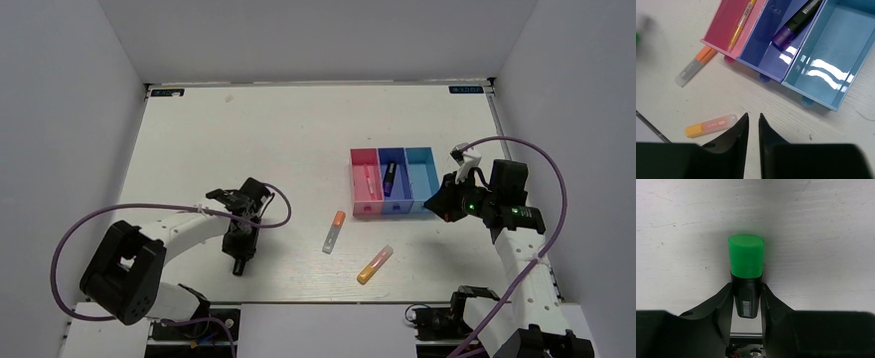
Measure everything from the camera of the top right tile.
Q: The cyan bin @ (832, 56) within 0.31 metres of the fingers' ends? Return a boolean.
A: True
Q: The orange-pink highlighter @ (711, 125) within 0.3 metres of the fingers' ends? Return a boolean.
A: True
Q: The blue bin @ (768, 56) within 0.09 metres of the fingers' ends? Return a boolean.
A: False
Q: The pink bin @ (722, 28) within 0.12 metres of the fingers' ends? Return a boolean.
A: False
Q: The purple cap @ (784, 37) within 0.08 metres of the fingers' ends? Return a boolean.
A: False
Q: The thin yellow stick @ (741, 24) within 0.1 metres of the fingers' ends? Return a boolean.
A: False
